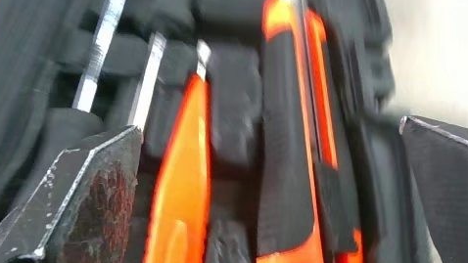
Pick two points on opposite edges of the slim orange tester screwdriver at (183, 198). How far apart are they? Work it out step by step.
True size: about 1.9 cm
Edges: (153, 194), (209, 203)
Apparent size = sqrt((209 - 153)^2 + (203 - 194)^2) = 57 px
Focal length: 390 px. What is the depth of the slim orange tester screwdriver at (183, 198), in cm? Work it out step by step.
Distance from the camera = focal length * true size / apparent size = 390 * 1.9 / 57 = 13.0 cm
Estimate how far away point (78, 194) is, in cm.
6.4
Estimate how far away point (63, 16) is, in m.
0.162
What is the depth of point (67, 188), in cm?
6.4
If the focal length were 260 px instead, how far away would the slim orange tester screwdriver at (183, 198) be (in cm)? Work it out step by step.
Distance from the camera = focal length * true size / apparent size = 260 * 1.9 / 57 = 8.7 cm
